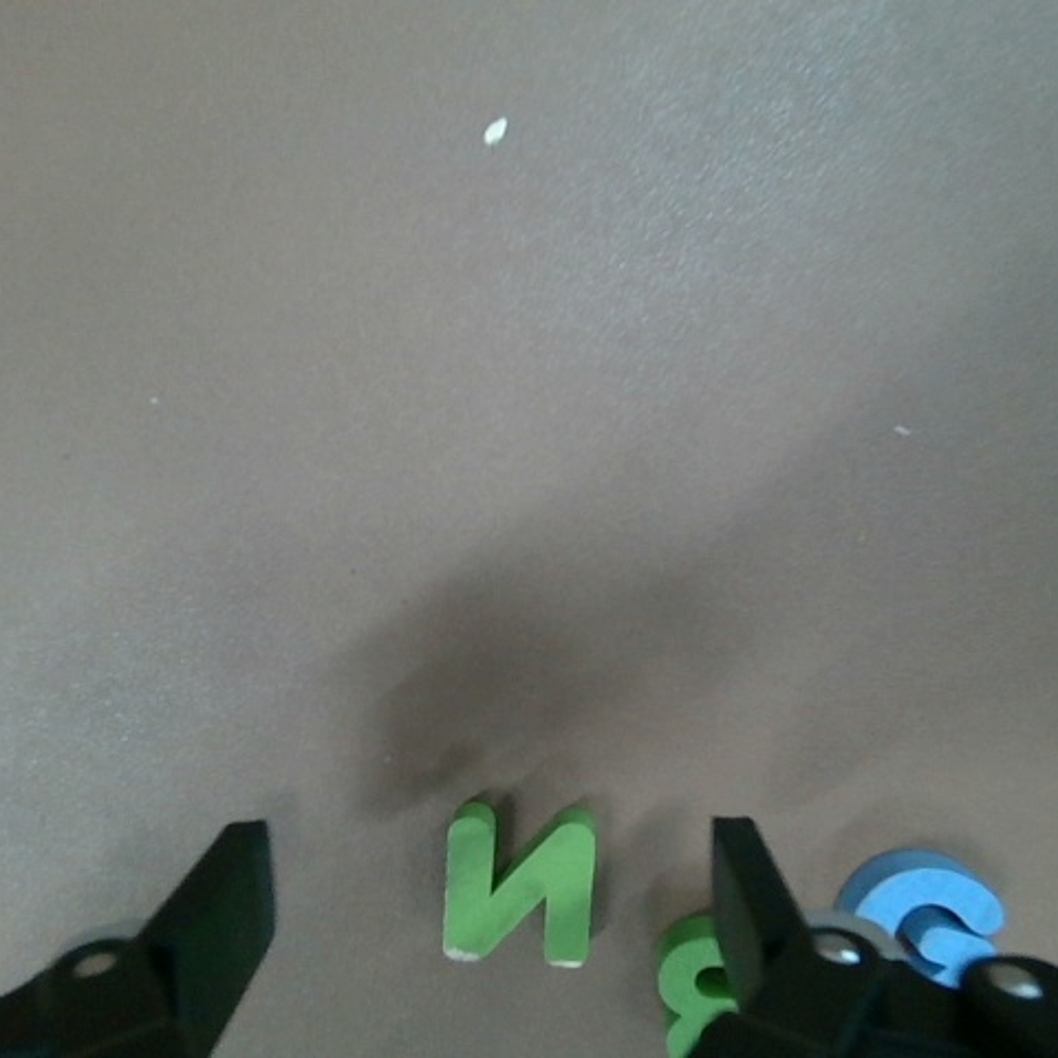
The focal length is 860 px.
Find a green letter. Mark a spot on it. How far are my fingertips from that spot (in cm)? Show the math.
Where the fingertips would meet: pixel (491, 843), depth ≈ 16.4 cm
Green letter: pixel (554, 871), depth ≈ 17.4 cm
Ahead = object depth - fingertip depth = 17.4 - 16.4 = 1.0 cm
Right of the fingertips ≈ 1.2 cm
Down from the fingertips ≈ 1.0 cm
Distance = √(ahead² + right² + down²) = √(1.0² + 1.2² + 1.0²) = 1.9 cm
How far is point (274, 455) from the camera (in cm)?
16.9
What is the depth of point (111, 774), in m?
0.176
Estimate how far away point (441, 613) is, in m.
0.172
